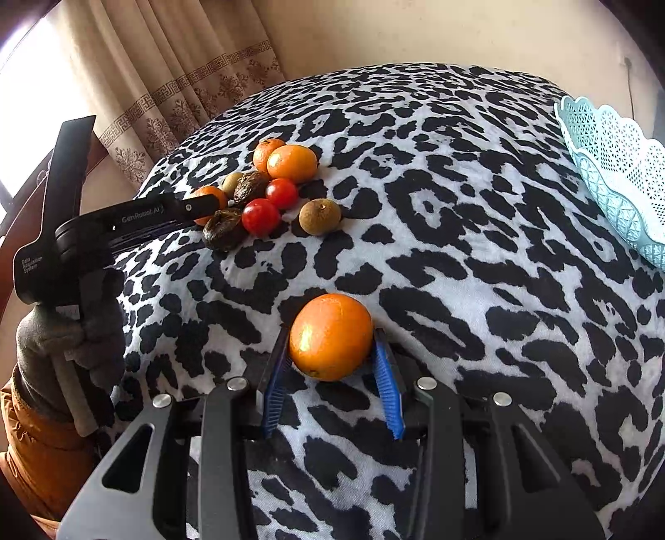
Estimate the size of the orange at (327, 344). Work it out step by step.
Physical span ≈ 3.9 cm
Edges: (312, 377), (350, 297)
Span in the image = √((350 - 312)² + (377 - 297)²) = 89 px
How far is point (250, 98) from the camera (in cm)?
47.4
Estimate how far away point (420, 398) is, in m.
0.069
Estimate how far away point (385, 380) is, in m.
0.085
